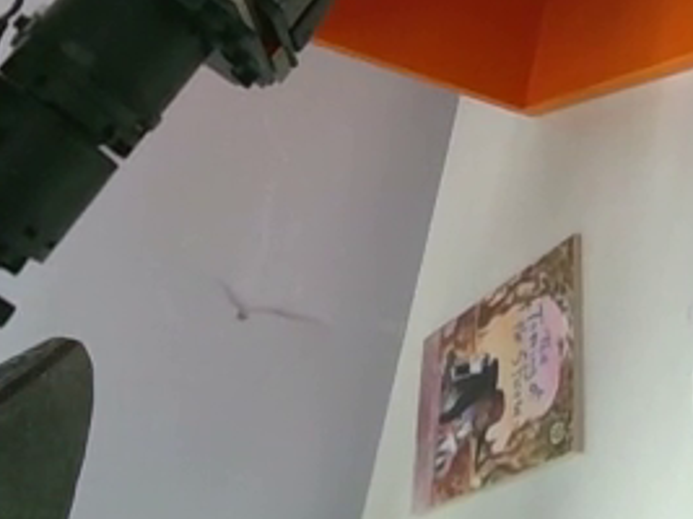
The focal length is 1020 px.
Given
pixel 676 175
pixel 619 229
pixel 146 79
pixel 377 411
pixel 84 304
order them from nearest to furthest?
pixel 146 79 → pixel 676 175 → pixel 619 229 → pixel 84 304 → pixel 377 411

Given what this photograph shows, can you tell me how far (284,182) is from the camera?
859 mm

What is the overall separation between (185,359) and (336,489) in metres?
0.17

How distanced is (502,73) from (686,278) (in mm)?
243

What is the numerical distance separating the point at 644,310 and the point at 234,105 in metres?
0.45

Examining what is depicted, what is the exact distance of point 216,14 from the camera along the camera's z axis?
1.183ft

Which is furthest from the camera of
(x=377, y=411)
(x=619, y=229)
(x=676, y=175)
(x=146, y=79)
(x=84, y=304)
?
(x=377, y=411)

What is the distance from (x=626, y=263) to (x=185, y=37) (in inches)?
10.76

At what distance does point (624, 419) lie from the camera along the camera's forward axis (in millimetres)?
502

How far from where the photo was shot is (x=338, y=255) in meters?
0.87

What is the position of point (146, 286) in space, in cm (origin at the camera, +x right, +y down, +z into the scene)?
(-15.8, 2.1, 82.6)

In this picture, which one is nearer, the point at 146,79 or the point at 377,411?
the point at 146,79

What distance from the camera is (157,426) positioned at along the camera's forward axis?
32.67 inches

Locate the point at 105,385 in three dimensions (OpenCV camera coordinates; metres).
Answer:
(-0.188, 0.098, 0.817)

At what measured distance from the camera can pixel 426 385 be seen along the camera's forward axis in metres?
0.73

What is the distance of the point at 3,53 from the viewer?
38.1 cm

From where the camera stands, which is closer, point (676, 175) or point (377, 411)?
point (676, 175)

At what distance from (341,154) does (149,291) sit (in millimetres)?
197

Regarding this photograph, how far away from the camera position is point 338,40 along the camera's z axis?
2.100 feet

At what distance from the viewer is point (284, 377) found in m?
0.86

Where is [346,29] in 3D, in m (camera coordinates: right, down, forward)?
(0.001, -0.146, 0.642)

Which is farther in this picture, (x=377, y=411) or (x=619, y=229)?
(x=377, y=411)

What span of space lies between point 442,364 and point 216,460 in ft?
0.77
